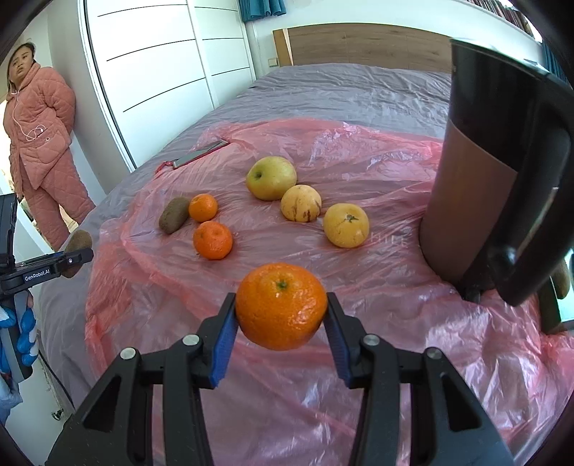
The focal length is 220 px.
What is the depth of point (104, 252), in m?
0.298
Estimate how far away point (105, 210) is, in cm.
43.0
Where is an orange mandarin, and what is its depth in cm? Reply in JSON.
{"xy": [281, 305], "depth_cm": 9.3}
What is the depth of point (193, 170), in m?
0.422
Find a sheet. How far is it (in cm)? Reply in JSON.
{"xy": [323, 397], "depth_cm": 13.0}
